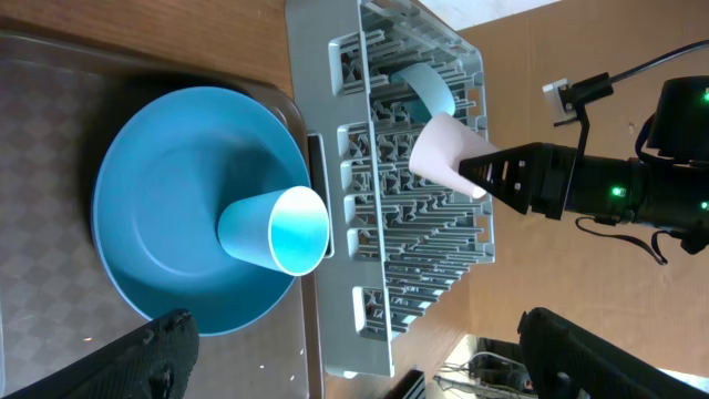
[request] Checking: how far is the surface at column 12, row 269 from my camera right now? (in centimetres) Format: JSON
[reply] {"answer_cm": 22.3}
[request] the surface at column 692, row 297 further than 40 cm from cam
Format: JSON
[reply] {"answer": true}
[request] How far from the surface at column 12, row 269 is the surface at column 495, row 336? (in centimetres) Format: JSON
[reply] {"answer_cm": 98.0}
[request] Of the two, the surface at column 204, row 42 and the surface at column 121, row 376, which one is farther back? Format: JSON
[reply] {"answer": "surface at column 204, row 42"}
